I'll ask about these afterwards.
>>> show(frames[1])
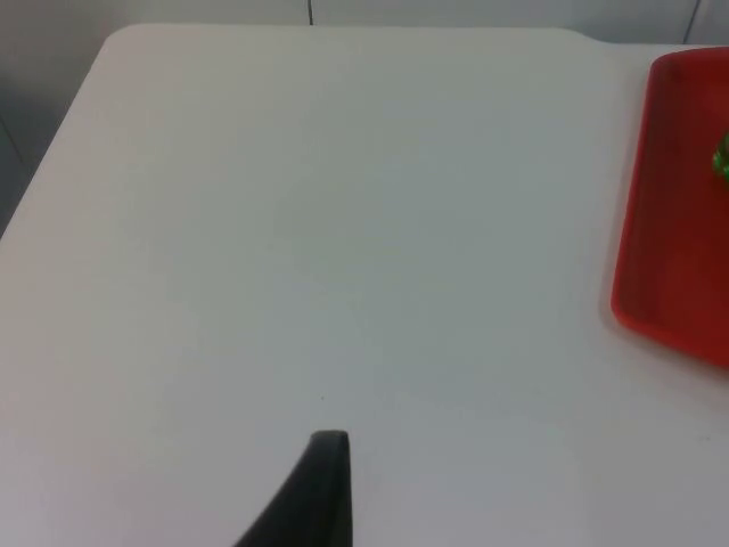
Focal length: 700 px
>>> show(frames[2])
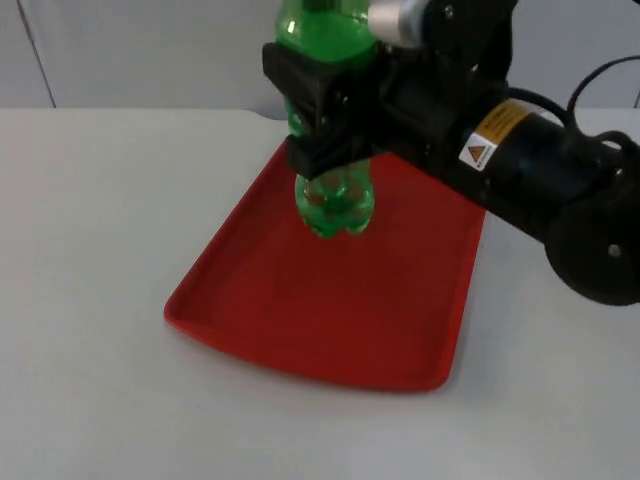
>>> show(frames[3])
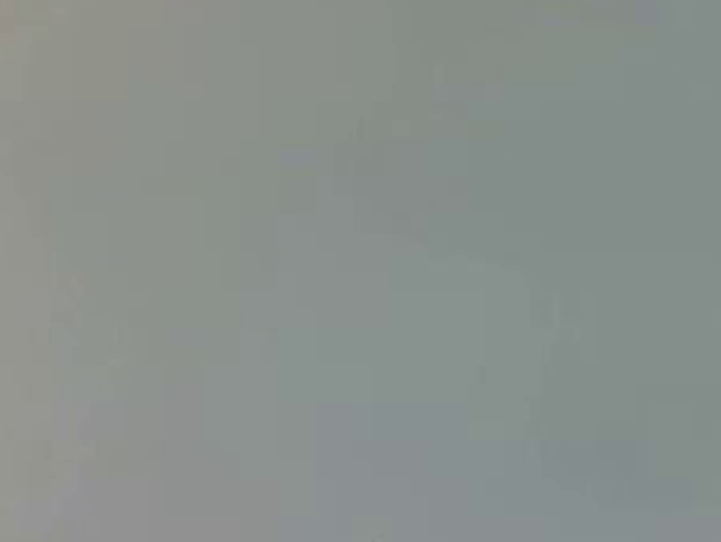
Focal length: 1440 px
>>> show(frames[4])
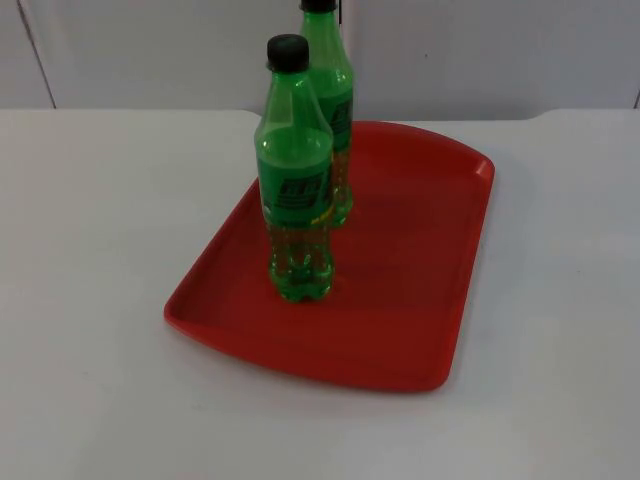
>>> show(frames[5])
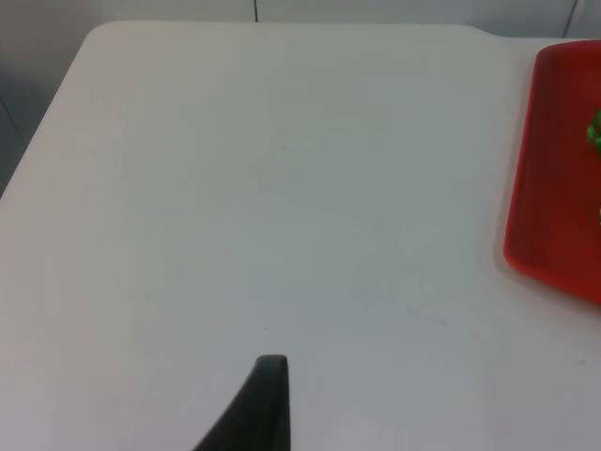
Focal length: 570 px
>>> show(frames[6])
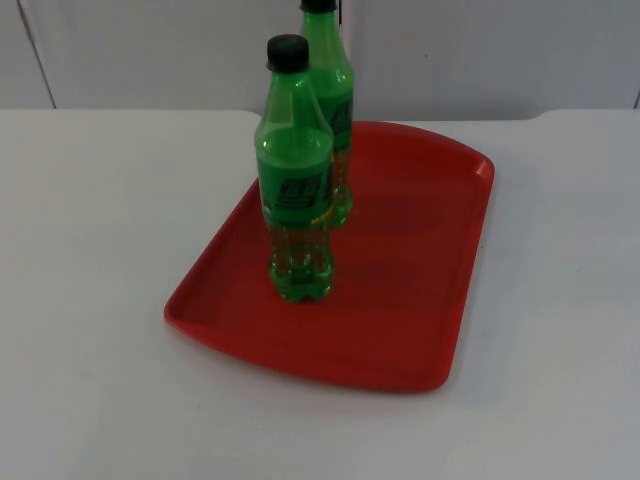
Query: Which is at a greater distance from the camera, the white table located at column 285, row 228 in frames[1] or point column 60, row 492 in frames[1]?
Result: The white table located at column 285, row 228 in frames[1]
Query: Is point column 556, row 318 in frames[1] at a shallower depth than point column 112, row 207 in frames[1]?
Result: Yes
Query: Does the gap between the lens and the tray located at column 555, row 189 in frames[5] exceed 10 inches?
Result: Yes
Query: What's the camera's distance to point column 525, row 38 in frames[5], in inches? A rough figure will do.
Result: About 28 inches
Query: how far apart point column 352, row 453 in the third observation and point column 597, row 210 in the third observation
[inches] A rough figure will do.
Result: About 5 inches
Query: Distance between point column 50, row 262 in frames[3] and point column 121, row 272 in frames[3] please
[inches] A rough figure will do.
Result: About 1 inch
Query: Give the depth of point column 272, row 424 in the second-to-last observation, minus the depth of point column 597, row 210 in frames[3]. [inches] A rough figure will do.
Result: -18 inches
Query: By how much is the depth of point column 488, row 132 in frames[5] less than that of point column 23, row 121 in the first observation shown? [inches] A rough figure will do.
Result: 10 inches
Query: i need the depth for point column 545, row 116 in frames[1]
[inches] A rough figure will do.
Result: About 25 inches
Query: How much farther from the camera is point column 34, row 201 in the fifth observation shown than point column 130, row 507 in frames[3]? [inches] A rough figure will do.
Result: 3 inches
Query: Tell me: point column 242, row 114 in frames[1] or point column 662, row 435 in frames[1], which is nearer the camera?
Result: Point column 662, row 435 in frames[1]
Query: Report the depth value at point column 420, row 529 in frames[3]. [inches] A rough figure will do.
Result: About 18 inches
